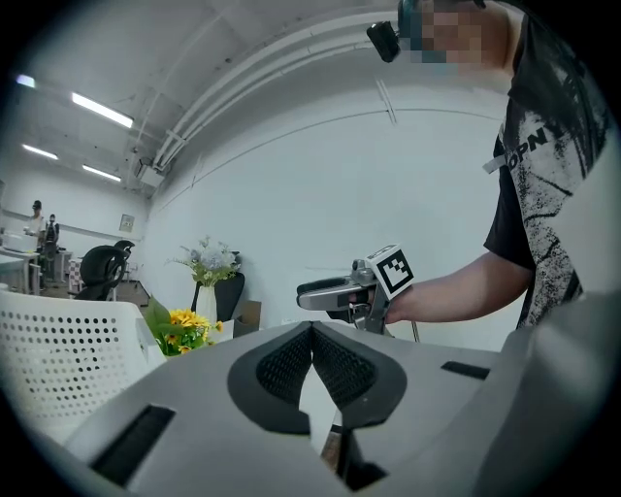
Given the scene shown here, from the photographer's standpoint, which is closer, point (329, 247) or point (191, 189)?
point (329, 247)

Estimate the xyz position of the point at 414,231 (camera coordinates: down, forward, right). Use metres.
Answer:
(-0.096, 0.644, 0.532)

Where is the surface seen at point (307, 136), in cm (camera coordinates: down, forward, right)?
(-89.7, 98.1, -1.5)

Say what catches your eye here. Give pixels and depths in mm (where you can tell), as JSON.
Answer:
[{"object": "sunflowers", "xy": [180, 331], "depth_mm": 233}, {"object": "basket", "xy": [58, 355]}]

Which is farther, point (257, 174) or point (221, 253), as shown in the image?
point (257, 174)

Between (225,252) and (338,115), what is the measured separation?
1.260m

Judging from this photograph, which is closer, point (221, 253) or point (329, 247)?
point (221, 253)

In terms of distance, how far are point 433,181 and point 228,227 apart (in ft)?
5.007

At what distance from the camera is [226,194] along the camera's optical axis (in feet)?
4.260

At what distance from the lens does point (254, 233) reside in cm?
106.2

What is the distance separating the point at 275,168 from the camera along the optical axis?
1065 mm

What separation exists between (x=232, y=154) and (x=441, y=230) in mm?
1994

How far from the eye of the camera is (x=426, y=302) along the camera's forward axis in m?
0.194

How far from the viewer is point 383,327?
8.92 inches

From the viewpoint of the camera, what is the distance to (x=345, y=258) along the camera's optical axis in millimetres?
772

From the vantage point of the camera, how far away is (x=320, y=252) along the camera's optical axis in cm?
83.4

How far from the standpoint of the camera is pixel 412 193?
0.659 m

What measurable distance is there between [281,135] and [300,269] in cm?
117.6
